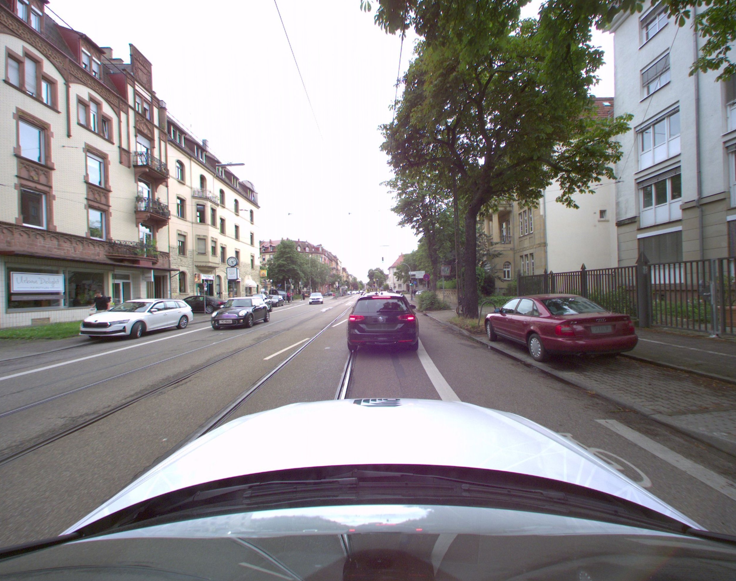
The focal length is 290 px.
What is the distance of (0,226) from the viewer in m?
14.0

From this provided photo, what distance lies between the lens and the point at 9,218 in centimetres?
1435

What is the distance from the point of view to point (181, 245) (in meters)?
27.8

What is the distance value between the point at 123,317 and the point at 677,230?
78.9 ft

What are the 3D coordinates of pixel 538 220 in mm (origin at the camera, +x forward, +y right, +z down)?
(24053, 14418, -5877)

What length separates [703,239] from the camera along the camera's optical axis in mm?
12045

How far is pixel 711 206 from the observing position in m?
11.7

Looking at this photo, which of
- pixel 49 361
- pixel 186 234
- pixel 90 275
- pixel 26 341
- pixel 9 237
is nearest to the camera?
pixel 49 361

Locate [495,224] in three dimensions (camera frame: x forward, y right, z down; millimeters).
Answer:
(28307, 12764, -6503)

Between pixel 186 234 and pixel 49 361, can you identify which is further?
pixel 186 234

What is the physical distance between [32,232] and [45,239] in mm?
627

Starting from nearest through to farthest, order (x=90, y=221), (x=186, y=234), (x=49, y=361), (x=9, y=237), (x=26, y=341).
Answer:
(x=49, y=361) < (x=26, y=341) < (x=9, y=237) < (x=90, y=221) < (x=186, y=234)

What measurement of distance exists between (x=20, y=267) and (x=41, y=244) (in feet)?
4.72

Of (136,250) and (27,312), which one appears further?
(136,250)

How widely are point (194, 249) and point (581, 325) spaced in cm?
3207

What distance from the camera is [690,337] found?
7.17 m

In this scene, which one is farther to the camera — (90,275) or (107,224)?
(90,275)

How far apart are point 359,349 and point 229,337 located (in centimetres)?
631

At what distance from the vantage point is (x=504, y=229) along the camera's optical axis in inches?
1212

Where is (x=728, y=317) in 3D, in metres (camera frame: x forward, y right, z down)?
(6.73, 8.64, 0.65)

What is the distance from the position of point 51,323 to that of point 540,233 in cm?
3128

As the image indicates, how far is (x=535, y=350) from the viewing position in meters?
6.27

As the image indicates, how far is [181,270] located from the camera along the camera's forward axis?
2717 cm
